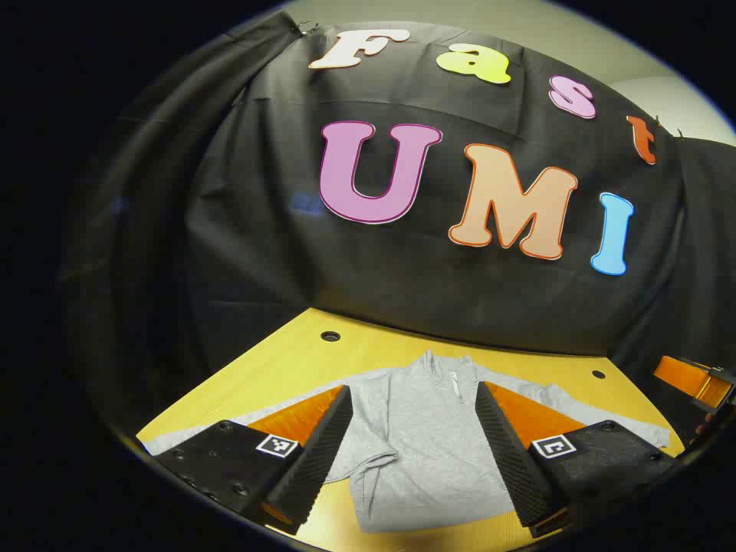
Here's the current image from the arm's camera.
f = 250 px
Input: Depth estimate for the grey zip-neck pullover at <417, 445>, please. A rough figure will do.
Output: Looking through the camera, the grey zip-neck pullover at <417, 445> is about 29 cm away.
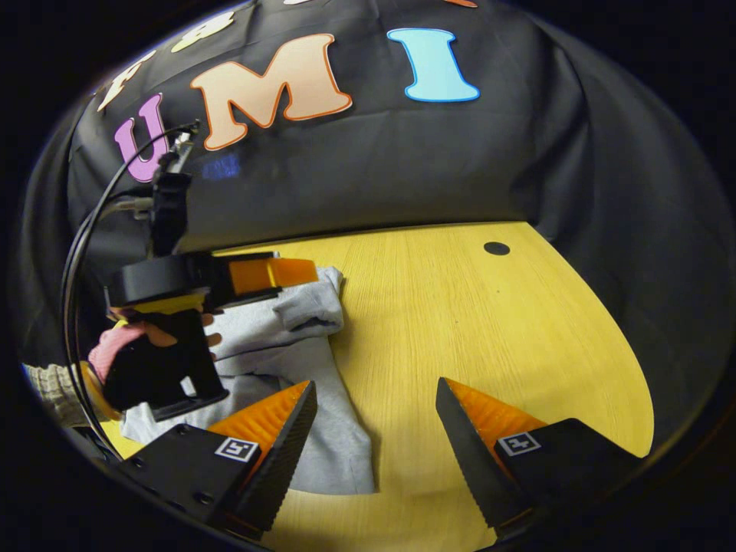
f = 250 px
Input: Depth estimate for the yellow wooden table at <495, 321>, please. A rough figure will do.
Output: Looking through the camera, the yellow wooden table at <495, 321> is about 31 cm away.
